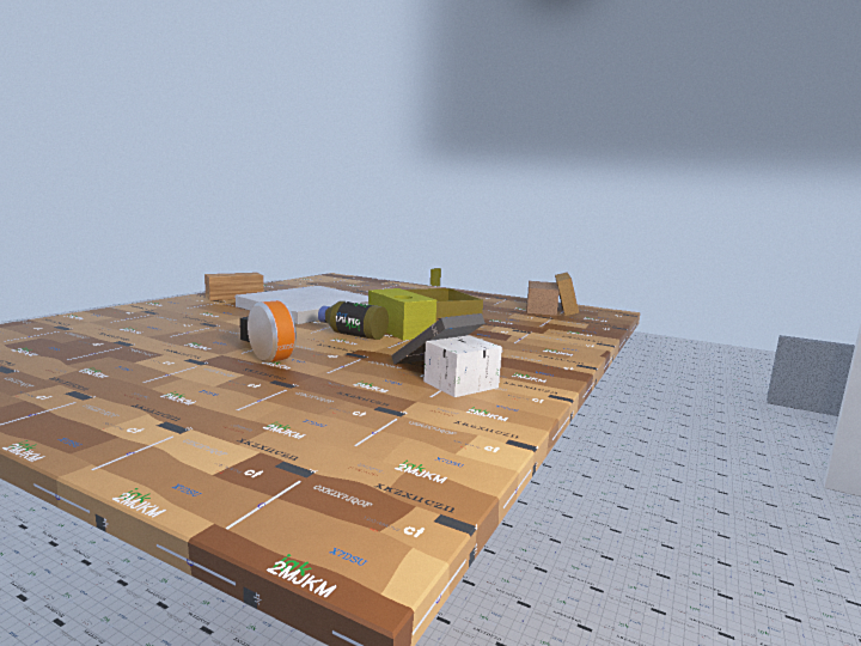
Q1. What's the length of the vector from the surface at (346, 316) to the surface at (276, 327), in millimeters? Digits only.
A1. 189

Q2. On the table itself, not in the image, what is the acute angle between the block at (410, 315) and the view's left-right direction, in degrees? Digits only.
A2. 55

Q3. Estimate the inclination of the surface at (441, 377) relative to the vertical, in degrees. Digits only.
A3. 0

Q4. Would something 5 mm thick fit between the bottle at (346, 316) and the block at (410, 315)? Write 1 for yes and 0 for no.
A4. 1

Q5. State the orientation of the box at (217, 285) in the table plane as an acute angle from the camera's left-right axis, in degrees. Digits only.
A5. 34

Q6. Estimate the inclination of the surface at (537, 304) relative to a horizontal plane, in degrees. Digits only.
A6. 90

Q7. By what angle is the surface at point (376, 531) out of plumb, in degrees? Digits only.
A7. 90

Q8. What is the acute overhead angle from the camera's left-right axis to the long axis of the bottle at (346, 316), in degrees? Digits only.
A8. 26

